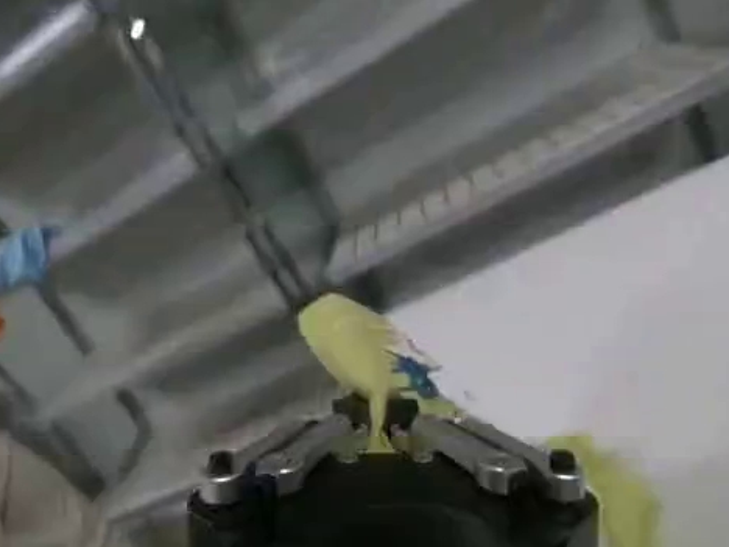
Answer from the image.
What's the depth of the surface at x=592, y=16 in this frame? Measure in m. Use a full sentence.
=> Relative to the camera, the surface at x=592, y=16 sits at a depth of 1.238 meters.
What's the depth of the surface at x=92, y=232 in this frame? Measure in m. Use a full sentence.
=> Relative to the camera, the surface at x=92, y=232 sits at a depth of 1.087 meters.
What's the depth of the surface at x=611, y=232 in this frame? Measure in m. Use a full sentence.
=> Relative to the camera, the surface at x=611, y=232 sits at a depth of 0.573 meters.
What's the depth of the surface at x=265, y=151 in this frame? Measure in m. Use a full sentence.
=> Relative to the camera, the surface at x=265, y=151 sits at a depth of 1.371 meters.
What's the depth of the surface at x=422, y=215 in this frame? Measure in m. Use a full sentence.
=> Relative to the camera, the surface at x=422, y=215 sits at a depth of 1.120 meters.
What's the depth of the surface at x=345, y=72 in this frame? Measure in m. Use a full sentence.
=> Relative to the camera, the surface at x=345, y=72 sits at a depth of 0.957 meters.
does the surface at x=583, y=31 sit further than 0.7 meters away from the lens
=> Yep
